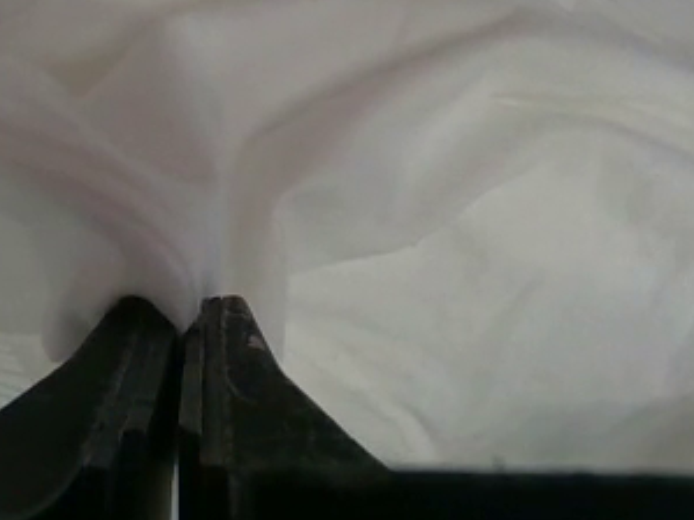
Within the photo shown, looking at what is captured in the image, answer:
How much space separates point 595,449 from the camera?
282 mm

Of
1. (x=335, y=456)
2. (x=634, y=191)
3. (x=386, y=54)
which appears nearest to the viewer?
(x=335, y=456)

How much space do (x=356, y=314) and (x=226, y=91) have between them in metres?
0.073

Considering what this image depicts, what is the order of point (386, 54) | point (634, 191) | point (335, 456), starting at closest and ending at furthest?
point (335, 456) < point (386, 54) < point (634, 191)

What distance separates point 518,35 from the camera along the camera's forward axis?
209 mm

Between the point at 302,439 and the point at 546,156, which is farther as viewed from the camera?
the point at 546,156

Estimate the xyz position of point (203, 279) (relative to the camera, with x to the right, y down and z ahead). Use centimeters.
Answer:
(-2.3, 0.3, 14.5)

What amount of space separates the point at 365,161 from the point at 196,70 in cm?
4.3

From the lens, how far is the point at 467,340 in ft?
0.831

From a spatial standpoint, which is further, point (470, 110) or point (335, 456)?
point (470, 110)

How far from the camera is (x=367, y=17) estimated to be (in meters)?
0.209

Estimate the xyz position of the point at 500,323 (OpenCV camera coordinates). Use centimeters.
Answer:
(4.0, 1.7, 25.1)

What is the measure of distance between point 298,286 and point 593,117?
0.265 feet

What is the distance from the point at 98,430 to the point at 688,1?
24.7 cm

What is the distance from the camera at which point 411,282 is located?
0.777 feet

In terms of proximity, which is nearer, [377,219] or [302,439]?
[302,439]

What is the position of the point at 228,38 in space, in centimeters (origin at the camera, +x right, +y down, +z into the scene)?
(-2.6, -5.0, 20.0)

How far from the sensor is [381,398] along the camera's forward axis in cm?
26.4

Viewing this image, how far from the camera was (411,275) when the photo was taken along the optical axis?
23.6cm

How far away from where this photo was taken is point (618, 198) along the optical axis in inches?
9.21

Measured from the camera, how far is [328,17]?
20.7 centimetres

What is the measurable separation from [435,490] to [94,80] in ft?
0.590

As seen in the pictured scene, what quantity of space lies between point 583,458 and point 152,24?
180mm
